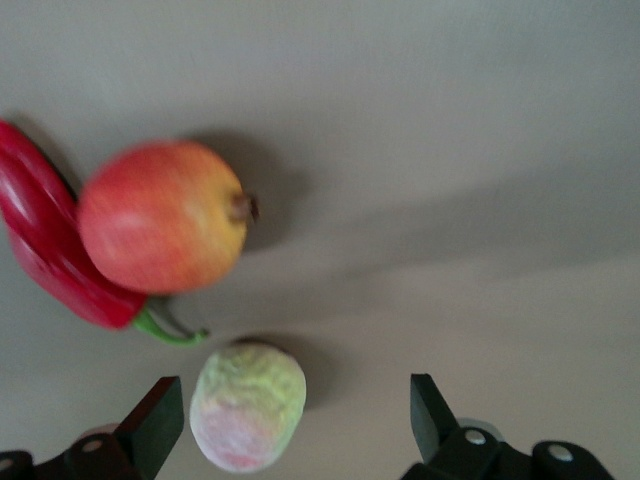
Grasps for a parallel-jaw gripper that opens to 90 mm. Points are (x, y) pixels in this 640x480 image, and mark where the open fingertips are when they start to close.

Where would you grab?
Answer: [[106, 147], [236, 274]]

